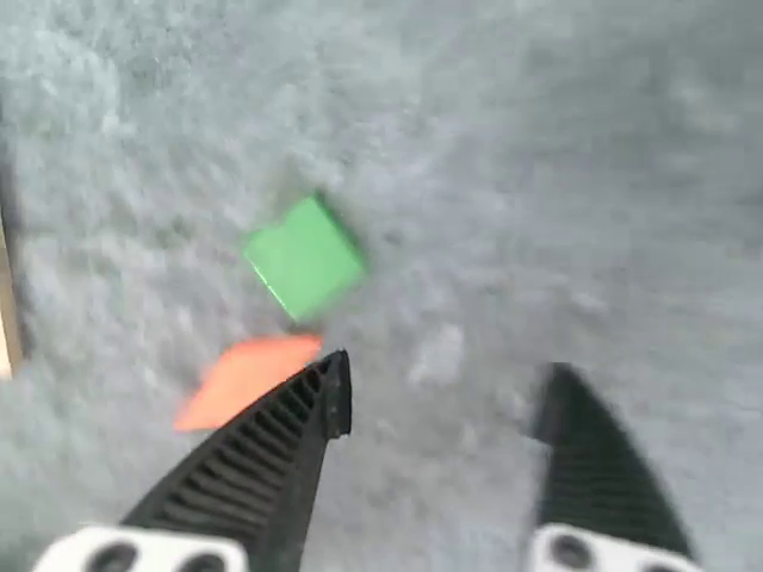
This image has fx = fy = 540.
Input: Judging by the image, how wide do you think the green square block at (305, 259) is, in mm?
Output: About 37 mm, judging by the image.
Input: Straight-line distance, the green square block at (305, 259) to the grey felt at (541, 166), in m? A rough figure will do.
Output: About 0.09 m, straight-line.
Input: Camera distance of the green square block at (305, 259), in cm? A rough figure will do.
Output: Depth: 20 cm.
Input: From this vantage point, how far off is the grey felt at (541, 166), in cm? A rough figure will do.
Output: Depth: 20 cm.
